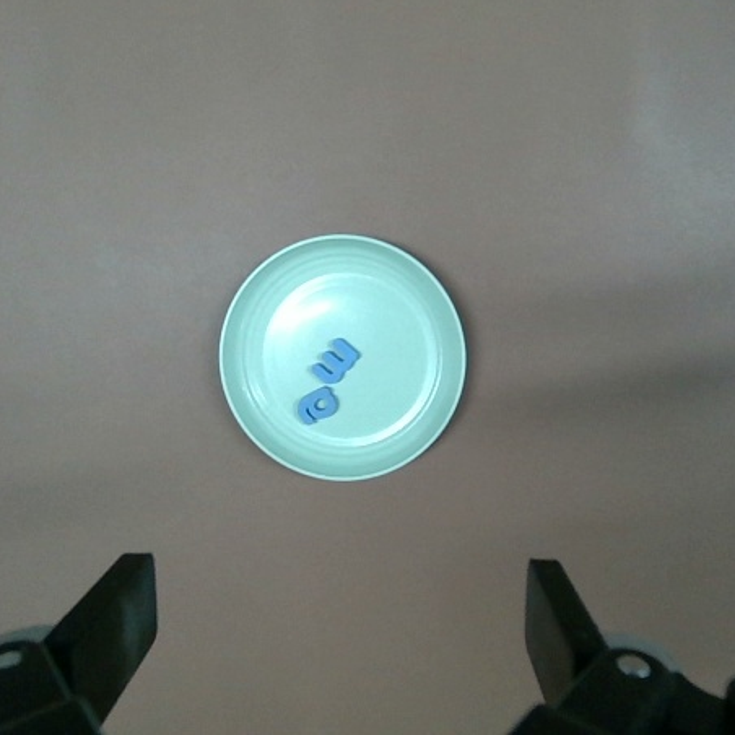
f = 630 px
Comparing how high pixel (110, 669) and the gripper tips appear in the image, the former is lower.
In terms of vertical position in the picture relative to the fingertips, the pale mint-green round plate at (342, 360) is further up.
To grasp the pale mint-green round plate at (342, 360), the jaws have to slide left.
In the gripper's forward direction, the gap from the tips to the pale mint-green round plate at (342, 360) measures 366 mm.
